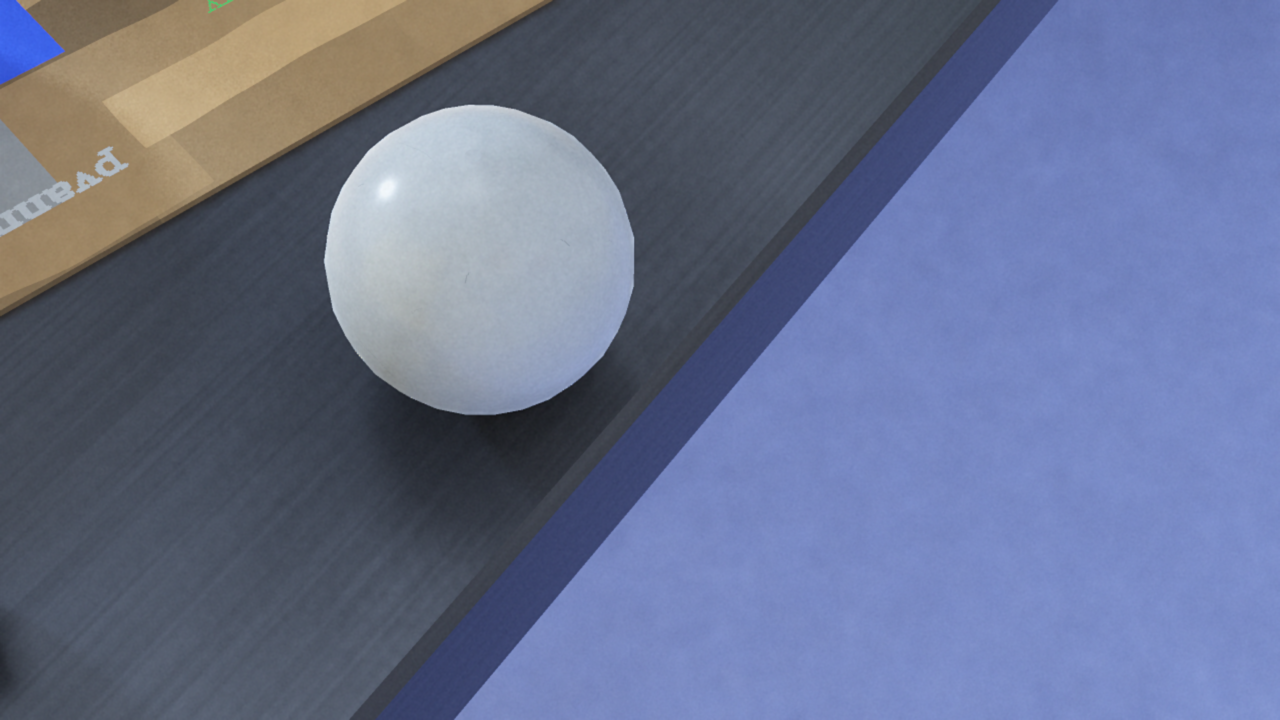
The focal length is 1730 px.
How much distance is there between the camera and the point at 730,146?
28.4 cm

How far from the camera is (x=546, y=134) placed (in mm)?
231

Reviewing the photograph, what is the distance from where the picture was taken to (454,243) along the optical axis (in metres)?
0.22

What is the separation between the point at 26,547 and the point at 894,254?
104.4 cm

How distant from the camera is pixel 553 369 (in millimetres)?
231

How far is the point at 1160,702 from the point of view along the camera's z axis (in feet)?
3.42

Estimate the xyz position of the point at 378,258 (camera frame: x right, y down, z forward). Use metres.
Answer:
(-0.034, -0.013, 0.224)

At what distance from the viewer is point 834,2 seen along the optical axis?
12.01 inches

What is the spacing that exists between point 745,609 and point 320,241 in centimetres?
82.8

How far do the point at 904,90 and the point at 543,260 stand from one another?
3.81 inches

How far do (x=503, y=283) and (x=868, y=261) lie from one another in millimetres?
1034

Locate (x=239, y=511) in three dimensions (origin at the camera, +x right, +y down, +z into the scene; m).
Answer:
(-0.056, 0.021, 0.242)

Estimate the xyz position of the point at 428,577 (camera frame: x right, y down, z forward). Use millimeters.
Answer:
(-29, 30, 236)

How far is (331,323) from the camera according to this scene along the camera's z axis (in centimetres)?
26.1

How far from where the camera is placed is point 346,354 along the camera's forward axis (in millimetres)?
258

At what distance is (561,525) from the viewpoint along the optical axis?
9.85 inches

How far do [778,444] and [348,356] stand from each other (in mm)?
898

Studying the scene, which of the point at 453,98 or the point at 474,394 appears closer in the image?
the point at 474,394
